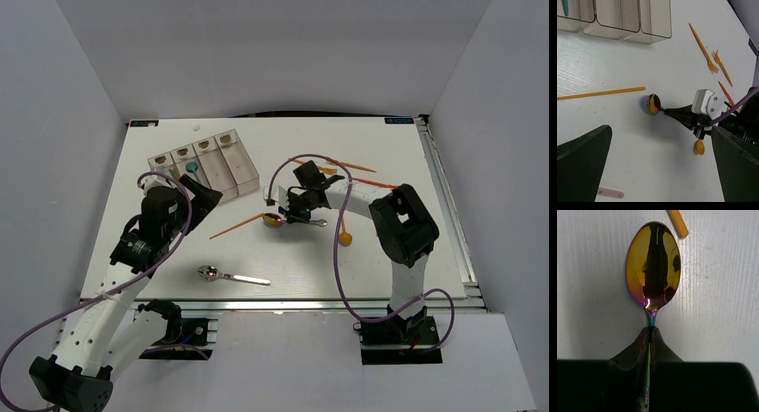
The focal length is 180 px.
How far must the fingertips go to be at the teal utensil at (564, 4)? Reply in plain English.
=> 27.6 cm, roughly.
